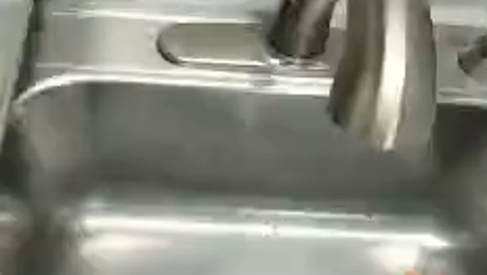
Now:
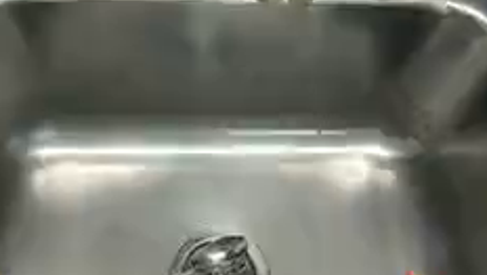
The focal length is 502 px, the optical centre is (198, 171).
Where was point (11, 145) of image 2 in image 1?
[61, 215]
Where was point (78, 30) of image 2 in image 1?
[140, 109]
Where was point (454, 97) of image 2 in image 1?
out of view
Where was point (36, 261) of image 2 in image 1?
out of view
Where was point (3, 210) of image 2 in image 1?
out of view
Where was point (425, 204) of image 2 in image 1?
out of view
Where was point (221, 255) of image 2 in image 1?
out of view
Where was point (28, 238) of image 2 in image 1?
out of view
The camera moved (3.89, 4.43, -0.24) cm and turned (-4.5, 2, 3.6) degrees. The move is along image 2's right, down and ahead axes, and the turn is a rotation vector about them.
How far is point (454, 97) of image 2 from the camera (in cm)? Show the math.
Same point in image 1: out of view, so can't triangulate
Estimated depth: about 52.5 cm
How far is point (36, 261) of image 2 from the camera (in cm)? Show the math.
Same point in image 1: out of view, so can't triangulate
Estimated depth: about 54.4 cm
